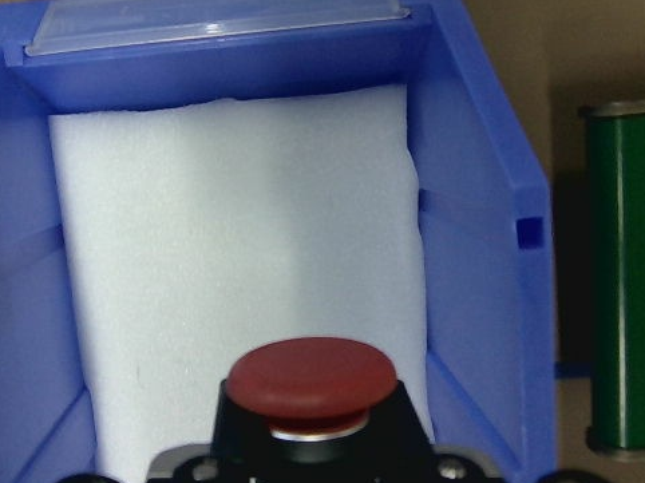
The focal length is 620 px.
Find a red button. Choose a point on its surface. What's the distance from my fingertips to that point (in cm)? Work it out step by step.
Where the fingertips would meet: at (320, 415), depth ≈ 16.0 cm
Red button: at (312, 384), depth ≈ 13.5 cm
Ahead = object depth − fingertip depth = 13.5 − 16.0 = -2.5 cm
Right of the fingertips ≈ -0.4 cm
Down from the fingertips ≈ -1.6 cm
Total distance = √(ahead² + right² + down²) = √((-2.5)² + (-0.4)² + (-1.6)²) = 3.0 cm
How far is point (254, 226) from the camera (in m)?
0.298
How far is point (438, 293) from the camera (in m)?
0.282
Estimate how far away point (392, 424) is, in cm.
12.6
